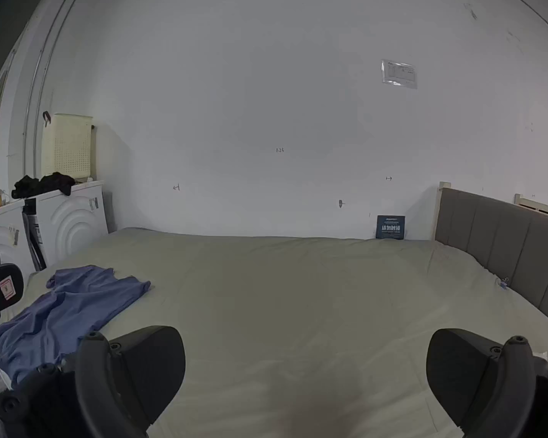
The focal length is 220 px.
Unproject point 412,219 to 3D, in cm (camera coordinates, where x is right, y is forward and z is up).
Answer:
(81.0, 110.5, -0.2)

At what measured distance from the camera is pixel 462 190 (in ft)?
3.298

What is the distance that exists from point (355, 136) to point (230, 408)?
1211 millimetres

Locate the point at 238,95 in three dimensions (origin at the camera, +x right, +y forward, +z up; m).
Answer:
(-0.222, 1.099, 0.687)

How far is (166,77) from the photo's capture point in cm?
112.4

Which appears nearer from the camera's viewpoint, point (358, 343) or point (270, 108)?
point (358, 343)

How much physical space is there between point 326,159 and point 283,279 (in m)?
0.700

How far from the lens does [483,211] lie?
60.4 cm

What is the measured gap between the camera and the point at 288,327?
0.483 m

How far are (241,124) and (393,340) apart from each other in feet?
3.883

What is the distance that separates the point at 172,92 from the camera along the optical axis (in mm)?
1144

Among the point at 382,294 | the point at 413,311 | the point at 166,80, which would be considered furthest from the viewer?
the point at 166,80

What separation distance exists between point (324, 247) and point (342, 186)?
1.198ft

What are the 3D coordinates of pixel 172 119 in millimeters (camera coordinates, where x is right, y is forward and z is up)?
(-642, 1181, 607)

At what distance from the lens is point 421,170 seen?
1033 mm

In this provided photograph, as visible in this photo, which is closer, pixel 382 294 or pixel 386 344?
pixel 386 344

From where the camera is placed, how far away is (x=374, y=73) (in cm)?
95.3

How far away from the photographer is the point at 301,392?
0.305 meters

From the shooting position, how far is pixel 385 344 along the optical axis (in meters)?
0.388

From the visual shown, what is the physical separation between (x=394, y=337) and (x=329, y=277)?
33.2 cm

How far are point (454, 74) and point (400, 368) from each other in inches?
63.03

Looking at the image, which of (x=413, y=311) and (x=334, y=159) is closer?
(x=413, y=311)

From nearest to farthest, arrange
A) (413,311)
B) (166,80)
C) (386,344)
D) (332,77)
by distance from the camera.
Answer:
(386,344)
(413,311)
(332,77)
(166,80)
